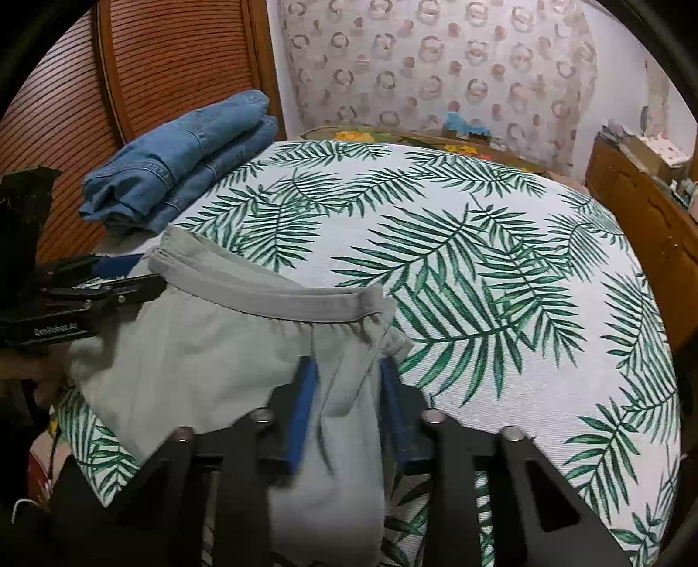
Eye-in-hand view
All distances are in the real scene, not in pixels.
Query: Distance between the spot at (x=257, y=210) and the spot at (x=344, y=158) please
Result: roughly 146 millimeters
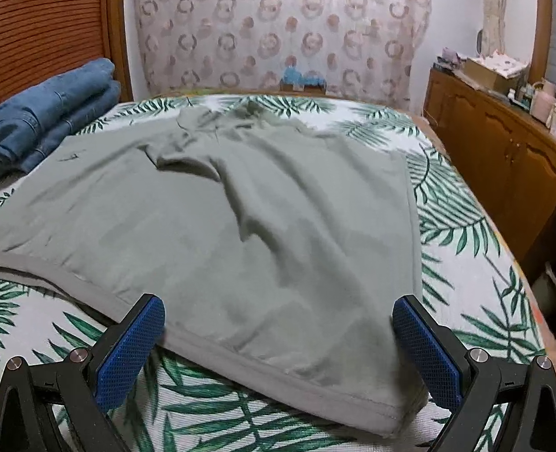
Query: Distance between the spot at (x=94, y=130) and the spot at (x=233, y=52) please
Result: roughly 1834 millimeters
